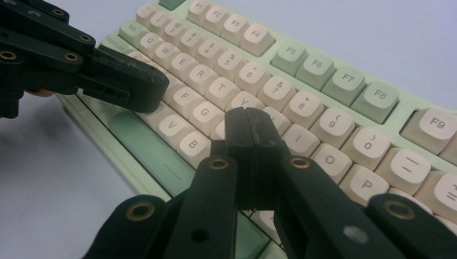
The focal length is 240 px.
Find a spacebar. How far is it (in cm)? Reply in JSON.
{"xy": [171, 172], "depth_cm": 12.4}
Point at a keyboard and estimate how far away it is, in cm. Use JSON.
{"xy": [376, 135], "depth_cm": 11.5}
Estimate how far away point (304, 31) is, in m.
0.21
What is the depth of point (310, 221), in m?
0.06
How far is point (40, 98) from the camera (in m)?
0.20
